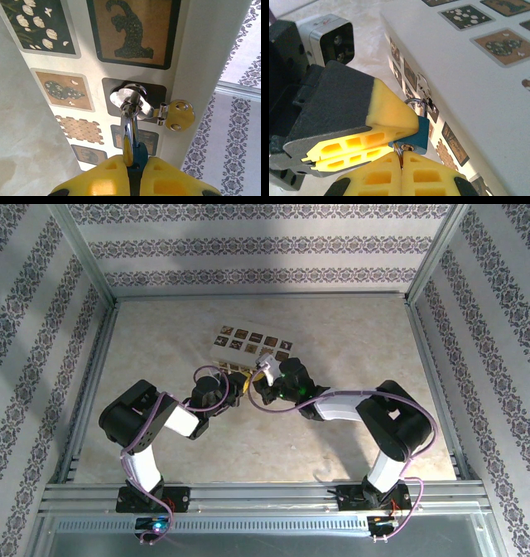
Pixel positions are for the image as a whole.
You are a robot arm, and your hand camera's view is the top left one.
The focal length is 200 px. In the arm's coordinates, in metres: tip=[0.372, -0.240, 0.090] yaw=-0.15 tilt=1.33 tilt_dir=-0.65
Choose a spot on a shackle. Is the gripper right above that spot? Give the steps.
Shackle: pixel (128, 130)
Spot straight below the gripper: (3, 130)
Gap right in the image ≈ 0.008 m
Gap up in the image ≈ 0.020 m
Image right, in the arm's axes = (cos(yaw), sin(yaw)) = (cos(-0.15), sin(-0.15)) = (0.989, -0.149)
Image up, in the arm's axes = (-sin(yaw), cos(yaw)) = (0.149, 0.989)
Move = gap right · image right + gap up · image up = 0.008 · (0.989, -0.149) + 0.020 · (0.149, 0.989) = (0.011, 0.019) m
New position = tip + move = (0.372, -0.240) + (0.011, 0.019) = (0.383, -0.221) m
Distance to move = √(0.011² + 0.019²) = 0.022 m
Lined up (within 0.02 m)? 0.022 ≥ 0.02, so no
